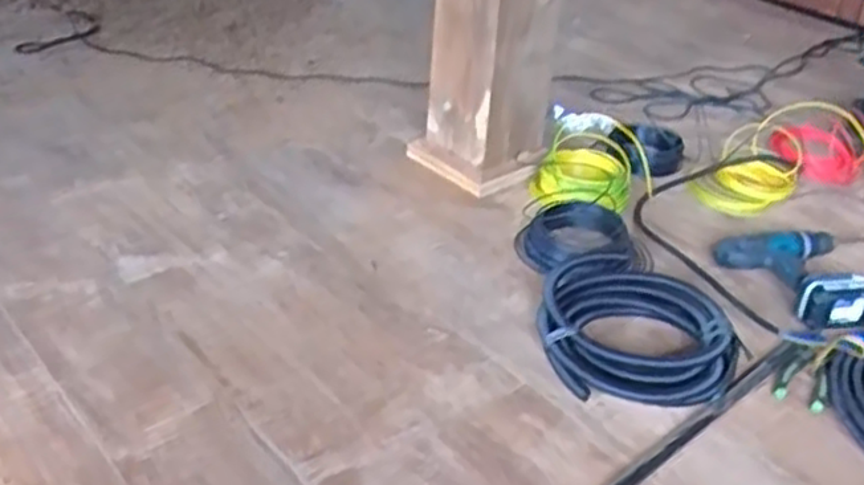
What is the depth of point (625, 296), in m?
1.26
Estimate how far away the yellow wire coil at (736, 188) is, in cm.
170.0
